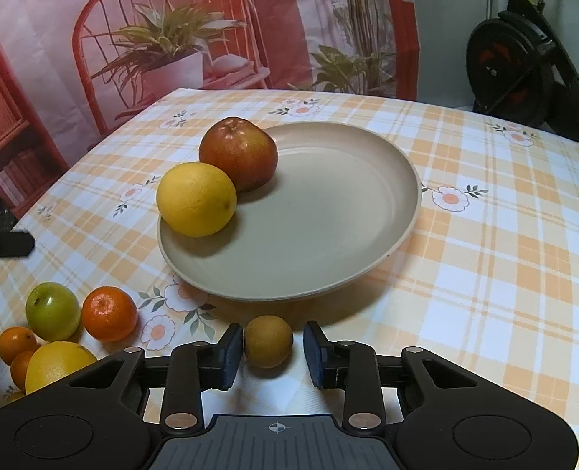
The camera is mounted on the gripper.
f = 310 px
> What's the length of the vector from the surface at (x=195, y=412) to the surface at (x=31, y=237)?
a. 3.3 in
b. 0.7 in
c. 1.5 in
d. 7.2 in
d
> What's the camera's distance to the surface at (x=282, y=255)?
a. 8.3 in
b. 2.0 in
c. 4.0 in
a
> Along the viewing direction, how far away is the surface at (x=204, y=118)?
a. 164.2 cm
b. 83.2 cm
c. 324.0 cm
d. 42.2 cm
d
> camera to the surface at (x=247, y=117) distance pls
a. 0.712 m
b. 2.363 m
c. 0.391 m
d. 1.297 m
c
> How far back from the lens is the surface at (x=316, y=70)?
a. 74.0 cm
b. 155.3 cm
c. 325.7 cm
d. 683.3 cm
a
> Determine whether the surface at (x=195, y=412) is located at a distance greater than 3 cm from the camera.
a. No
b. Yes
b
